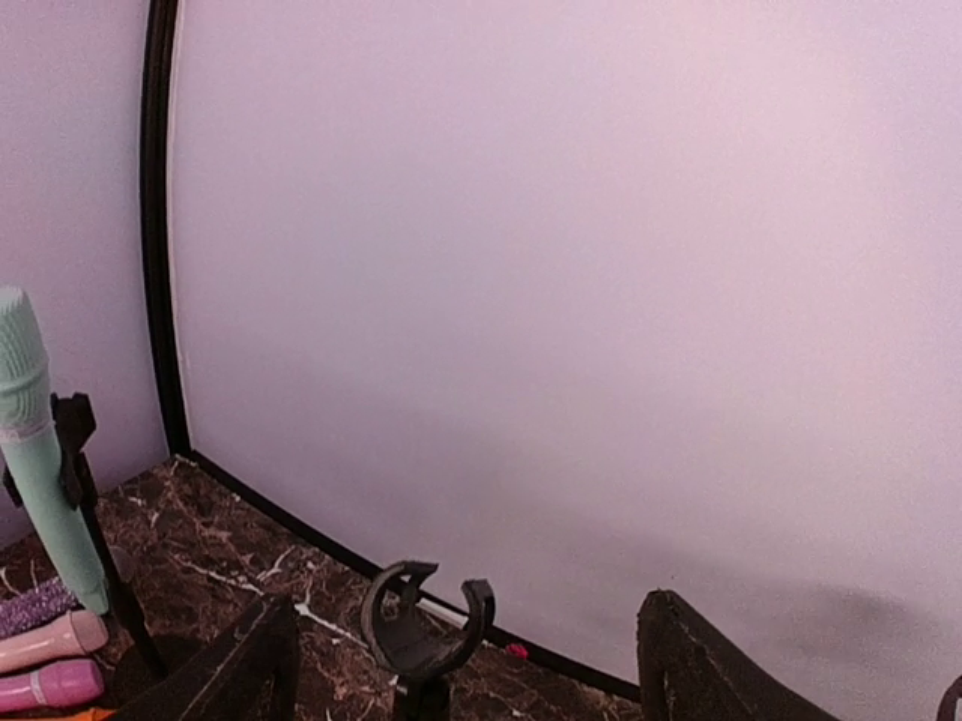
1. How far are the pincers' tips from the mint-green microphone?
23.9 centimetres
